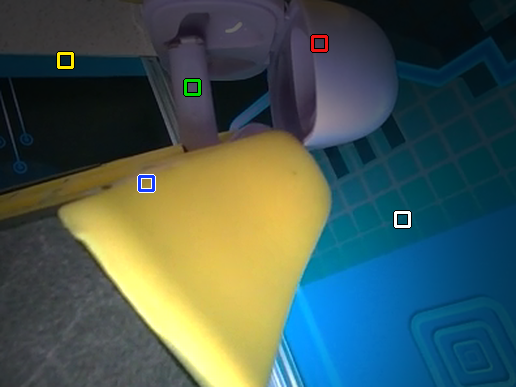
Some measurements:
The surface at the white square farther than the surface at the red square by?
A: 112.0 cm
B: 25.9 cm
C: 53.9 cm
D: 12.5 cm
C

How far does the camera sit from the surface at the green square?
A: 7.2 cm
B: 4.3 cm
A

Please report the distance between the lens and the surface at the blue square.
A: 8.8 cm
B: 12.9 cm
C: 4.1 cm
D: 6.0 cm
D

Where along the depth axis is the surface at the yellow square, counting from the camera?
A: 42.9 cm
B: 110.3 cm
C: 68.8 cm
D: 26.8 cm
C

